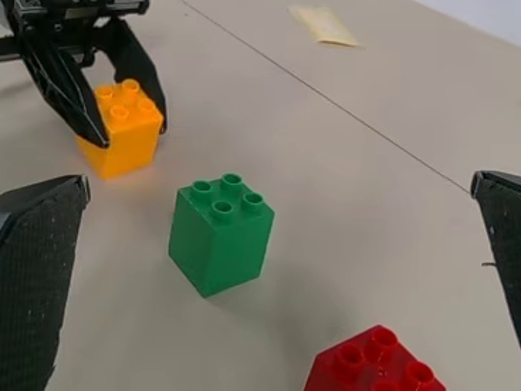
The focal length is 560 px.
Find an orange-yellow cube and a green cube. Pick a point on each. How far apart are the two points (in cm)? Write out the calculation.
Orange-yellow cube: pixel (132, 120), depth ≈ 28.7 cm
Green cube: pixel (222, 219), depth ≈ 22.4 cm
Difference in the image plane ≈ 6.7 cm
Depth difference = 28.7 - 22.4 = 6.3 cm
Distance = √(difference in the image plane² + depth difference²) = √(6.7² + 6.3²) = 9.2 cm
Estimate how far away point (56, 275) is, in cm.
8.7
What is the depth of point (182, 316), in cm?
23.6
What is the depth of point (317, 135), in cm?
40.2
